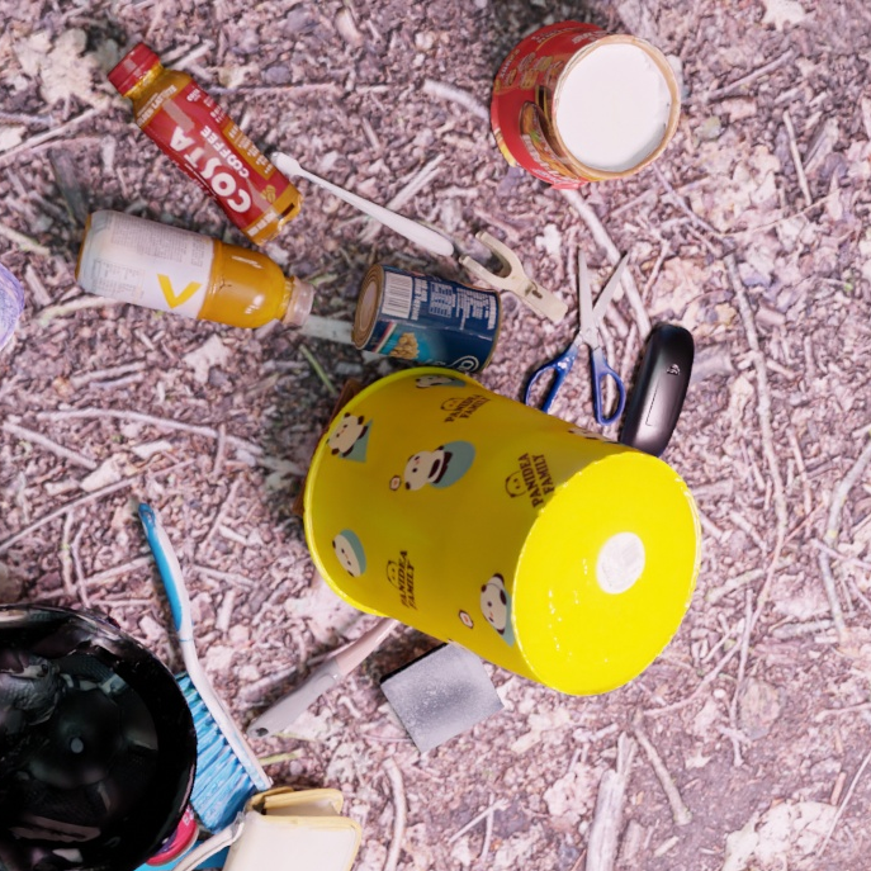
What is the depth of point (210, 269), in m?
0.908
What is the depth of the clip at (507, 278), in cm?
101.8
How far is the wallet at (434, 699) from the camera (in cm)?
112.2
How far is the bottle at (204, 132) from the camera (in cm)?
91.8
